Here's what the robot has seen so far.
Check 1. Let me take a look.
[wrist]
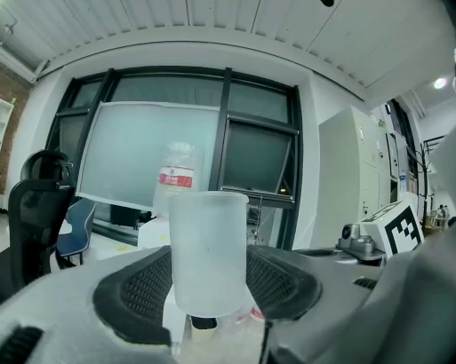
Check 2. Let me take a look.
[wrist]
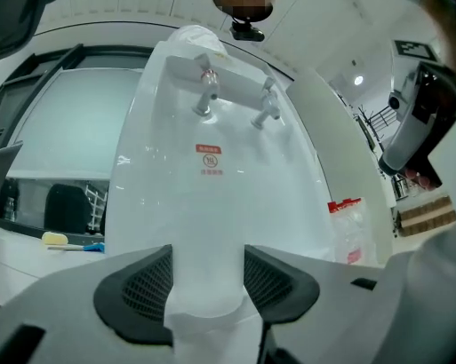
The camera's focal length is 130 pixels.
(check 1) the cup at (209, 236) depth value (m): 0.08
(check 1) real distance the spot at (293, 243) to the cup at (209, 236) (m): 1.57
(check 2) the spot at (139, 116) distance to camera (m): 0.11
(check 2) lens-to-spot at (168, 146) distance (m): 0.14
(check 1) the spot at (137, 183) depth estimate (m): 1.22
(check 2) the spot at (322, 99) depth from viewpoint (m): 1.04
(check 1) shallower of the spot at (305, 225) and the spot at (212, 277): spot at (212, 277)
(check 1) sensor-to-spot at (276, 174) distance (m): 1.61
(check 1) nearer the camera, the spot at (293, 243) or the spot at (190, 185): spot at (190, 185)
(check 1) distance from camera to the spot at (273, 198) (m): 1.35
